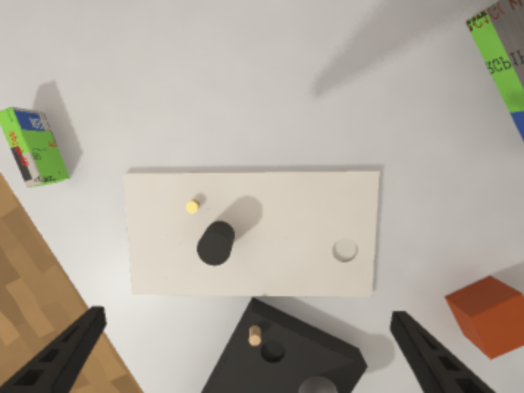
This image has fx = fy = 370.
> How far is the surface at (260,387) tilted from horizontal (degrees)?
Approximately 0°.
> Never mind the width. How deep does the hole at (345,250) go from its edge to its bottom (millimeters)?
Approximately 6 mm.
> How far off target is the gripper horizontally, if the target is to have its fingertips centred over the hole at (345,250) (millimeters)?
Approximately 74 mm.
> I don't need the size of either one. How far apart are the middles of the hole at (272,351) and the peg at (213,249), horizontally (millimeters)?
Approximately 97 mm.
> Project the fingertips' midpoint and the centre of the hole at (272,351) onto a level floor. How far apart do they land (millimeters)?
Approximately 97 mm.
